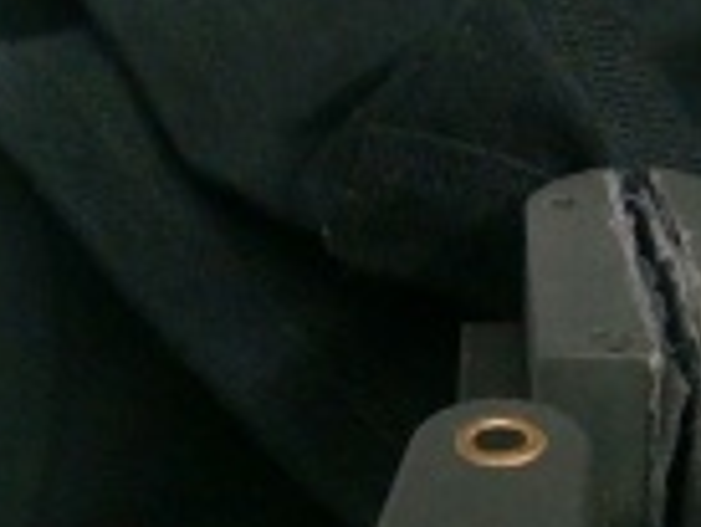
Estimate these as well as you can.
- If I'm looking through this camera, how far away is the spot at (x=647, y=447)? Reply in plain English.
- The camera's distance to the spot at (x=647, y=447) comes out to 81 millimeters.
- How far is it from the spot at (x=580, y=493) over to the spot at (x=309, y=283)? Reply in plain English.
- Measured point to point, the spot at (x=580, y=493) and the spot at (x=309, y=283) are 91 millimeters apart.
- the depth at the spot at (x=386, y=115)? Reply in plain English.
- The camera sees the spot at (x=386, y=115) at a depth of 150 millimeters.
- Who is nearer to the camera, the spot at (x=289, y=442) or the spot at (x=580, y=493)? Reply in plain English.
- Between the spot at (x=289, y=442) and the spot at (x=580, y=493), the lens is nearest to the spot at (x=580, y=493).
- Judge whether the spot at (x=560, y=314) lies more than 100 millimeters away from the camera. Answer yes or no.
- no
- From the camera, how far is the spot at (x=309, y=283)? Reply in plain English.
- The photo places the spot at (x=309, y=283) at a depth of 155 millimeters.
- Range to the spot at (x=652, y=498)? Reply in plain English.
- The depth of the spot at (x=652, y=498) is 82 millimeters.
